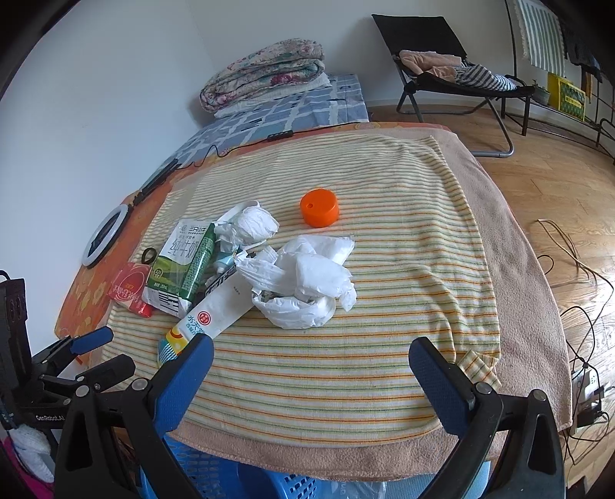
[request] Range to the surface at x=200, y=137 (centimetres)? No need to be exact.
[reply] About 97 centimetres
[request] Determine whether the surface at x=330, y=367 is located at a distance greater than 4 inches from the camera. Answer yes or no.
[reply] Yes
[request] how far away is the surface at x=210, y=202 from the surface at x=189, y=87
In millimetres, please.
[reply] About 1322 millimetres
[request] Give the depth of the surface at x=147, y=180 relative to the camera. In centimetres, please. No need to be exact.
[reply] About 87 centimetres
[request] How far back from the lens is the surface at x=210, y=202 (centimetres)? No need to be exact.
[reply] About 39 centimetres
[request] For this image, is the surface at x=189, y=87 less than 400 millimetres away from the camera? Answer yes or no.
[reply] No
